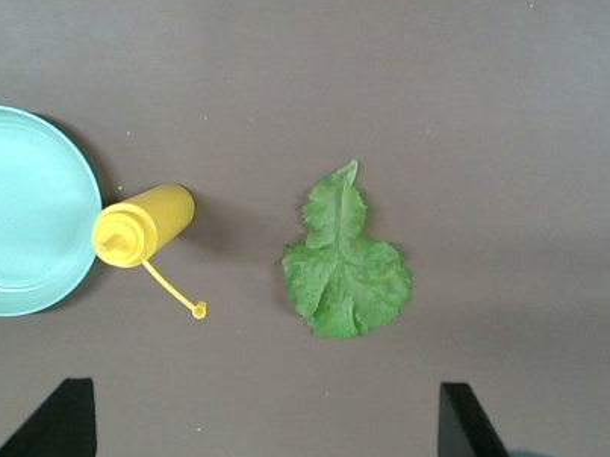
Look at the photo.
Give me the range from the camera to the spot at column 227, row 432. I need it in centimetres. Just the number. 60.9
What's the range from the camera to the lettuce leaf located at column 345, row 261? I need it in centimetres. Just the number. 55.6
Checking: how far is the spot at column 420, row 288 from my camera right now? I need it in centimetres. Just the number. 57.2
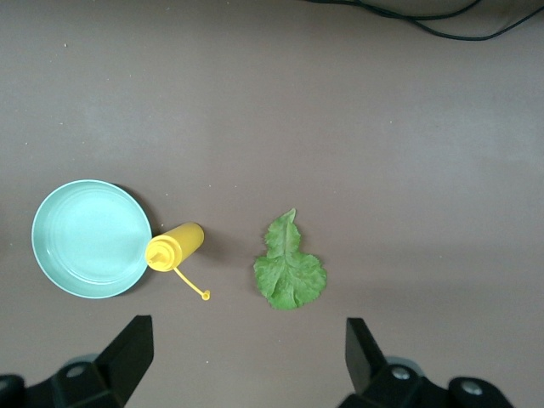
Give me the range from the camera to the yellow bottle located at column 174, row 247. I need it in centimetres. Just the number. 41.8
What's the range from the camera to the spot at column 212, row 16? I need it in centimetres. Just the number. 52.4
Checking: how far is the lettuce leaf located at column 289, row 272 from my camera right now? I need it in centimetres. Just the number. 55.3
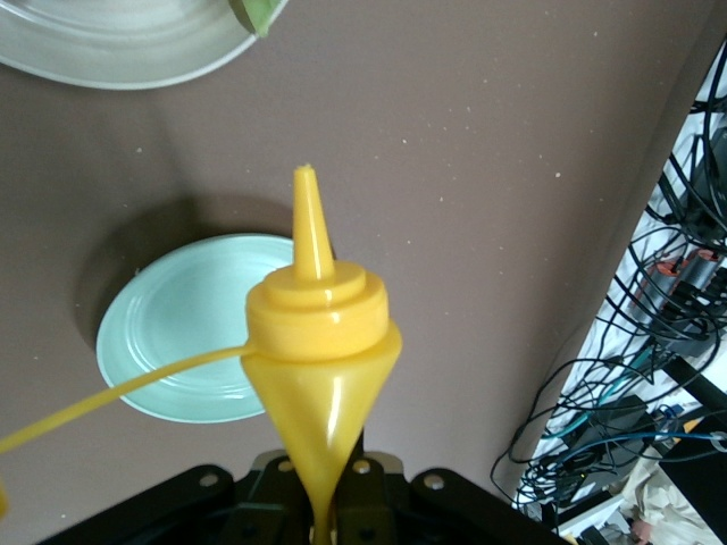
Give me the range from the camera to the bottle located at column 323, row 341. I need it in centimetres. Just the number. 10.7
What's the range from the camera to the spot at column 500, row 42? I need it in centimetres. Just the number. 31.1
Checking: how far is the spot at column 110, row 442 from my camera right now? I need it in centimetres. Just the number. 39.7
